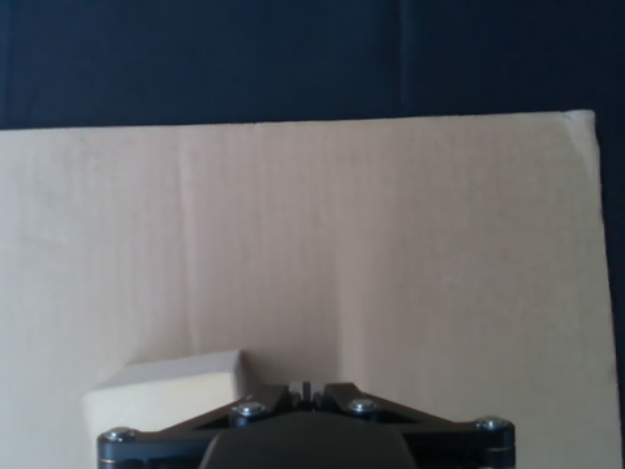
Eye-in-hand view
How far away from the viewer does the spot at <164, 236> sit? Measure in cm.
Maybe 30.5 cm.
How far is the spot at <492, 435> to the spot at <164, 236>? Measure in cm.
Close to 22.1 cm.
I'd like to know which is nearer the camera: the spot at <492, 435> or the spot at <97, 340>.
Going with the spot at <492, 435>.
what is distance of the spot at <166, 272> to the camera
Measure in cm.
30.4 cm or so.
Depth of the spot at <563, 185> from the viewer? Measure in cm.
Roughly 32.0 cm from the viewpoint.
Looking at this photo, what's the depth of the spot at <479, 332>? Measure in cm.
I'd say 31.3 cm.
